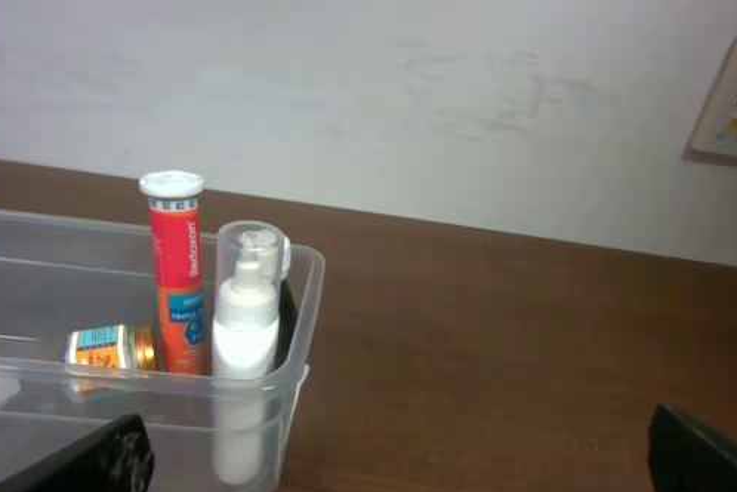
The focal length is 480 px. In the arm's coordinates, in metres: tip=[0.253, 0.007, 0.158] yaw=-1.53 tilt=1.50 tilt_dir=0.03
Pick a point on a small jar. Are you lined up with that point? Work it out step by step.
Small jar: pixel (111, 348)
Spot straight below the gripper: below the image
Error right in the image ≈ -0.148 m
Error up in the image ≈ 0.158 m
Image right, in the arm's axes = (cos(yaw), sin(yaw)) = (cos(-1.53), sin(-1.53)) = (0.041, -0.999)
Image up, in the arm's axes = (-sin(yaw), cos(yaw)) = (0.999, 0.041)
Move = error right × image right + error up × image up = -0.148 × (0.041, -0.999) + 0.158 × (0.999, 0.041) = (0.152, 0.154) m
Goal = tip + move = (0.253, 0.007) + (0.152, 0.154) = (0.405, 0.161) m
Length of the move = √(0.152² + 0.154²) = 0.216 m
Lined up (within 0.02 m)? 0.216 ≥ 0.02, so no
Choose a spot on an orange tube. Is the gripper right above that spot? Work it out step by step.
Orange tube: pixel (175, 289)
Spot straight below the gripper: below the image
Error right in the image ≈ -0.115 m
Error up in the image ≈ 0.179 m
Image right, in the arm's axes = (cos(yaw), sin(yaw)) = (cos(-1.53), sin(-1.53)) = (0.041, -0.999)
Image up, in the arm's axes = (-sin(yaw), cos(yaw)) = (0.999, 0.041)
Move = error right × image right + error up × image up = -0.115 × (0.041, -0.999) + 0.179 × (0.999, 0.041) = (0.174, 0.122) m
Goal = tip + move = (0.253, 0.007) + (0.174, 0.122) = (0.427, 0.129) m
Length of the move = √(0.174² + 0.122²) = 0.213 m
Lined up (within 0.02 m)? 0.213 ≥ 0.02, so no
